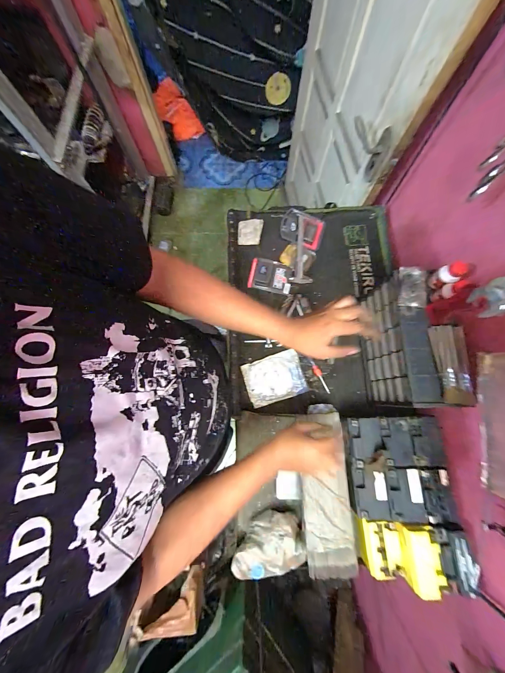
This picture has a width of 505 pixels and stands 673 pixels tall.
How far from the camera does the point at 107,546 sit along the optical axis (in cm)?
22.8

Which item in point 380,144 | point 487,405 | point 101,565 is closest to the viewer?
point 101,565

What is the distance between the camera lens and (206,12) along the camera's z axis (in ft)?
3.620

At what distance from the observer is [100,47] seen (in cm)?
104.9

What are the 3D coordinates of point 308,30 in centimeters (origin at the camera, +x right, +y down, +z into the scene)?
(23.9, -130.3, 106.9)

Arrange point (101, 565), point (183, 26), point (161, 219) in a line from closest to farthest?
point (101, 565)
point (183, 26)
point (161, 219)

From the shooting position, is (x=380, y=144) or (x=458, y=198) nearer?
(x=458, y=198)

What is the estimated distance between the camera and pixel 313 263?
0.770 m

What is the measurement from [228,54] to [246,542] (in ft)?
6.608

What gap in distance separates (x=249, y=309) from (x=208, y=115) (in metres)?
1.818

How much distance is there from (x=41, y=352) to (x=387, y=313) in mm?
630

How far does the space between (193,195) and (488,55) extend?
1549 mm

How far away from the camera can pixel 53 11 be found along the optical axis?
85.1 cm

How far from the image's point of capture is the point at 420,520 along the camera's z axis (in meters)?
0.543

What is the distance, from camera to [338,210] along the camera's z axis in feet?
2.665

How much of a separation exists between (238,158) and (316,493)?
207.7cm

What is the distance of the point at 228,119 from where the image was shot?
1.559 metres

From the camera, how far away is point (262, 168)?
1.736 metres

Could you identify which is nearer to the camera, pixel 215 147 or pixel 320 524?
pixel 320 524

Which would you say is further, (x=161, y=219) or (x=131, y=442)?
(x=161, y=219)

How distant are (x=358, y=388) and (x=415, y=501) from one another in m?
0.266

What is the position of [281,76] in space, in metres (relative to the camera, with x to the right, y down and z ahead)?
(0.144, -1.310, 1.263)

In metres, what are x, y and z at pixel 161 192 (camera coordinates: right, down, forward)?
(-0.599, -0.948, 1.653)
